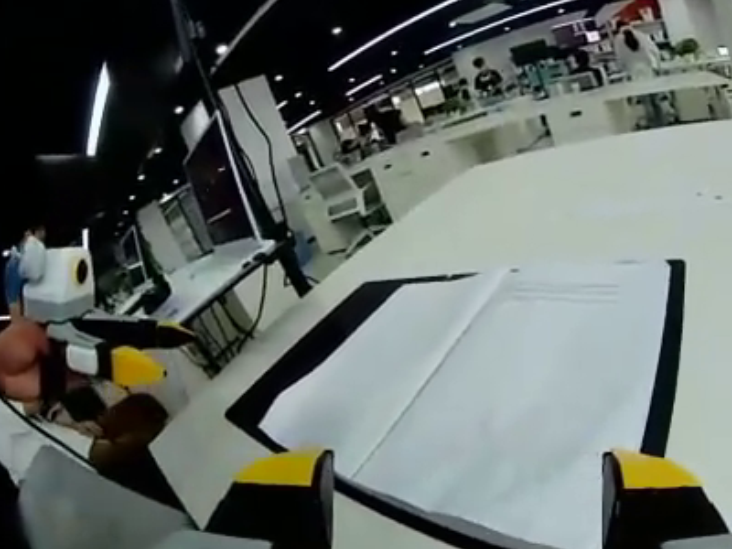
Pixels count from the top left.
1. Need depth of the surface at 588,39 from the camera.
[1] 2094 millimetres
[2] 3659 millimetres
[2]
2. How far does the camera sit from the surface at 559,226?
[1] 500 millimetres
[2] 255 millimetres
[1]
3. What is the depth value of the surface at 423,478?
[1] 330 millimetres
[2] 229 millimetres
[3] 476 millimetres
[2]
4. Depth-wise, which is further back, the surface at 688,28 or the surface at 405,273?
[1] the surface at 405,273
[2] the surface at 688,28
[2]
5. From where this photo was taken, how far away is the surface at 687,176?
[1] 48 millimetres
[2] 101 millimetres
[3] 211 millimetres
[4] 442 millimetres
[4]
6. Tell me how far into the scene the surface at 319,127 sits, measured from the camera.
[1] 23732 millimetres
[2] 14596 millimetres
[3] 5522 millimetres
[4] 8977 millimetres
[3]
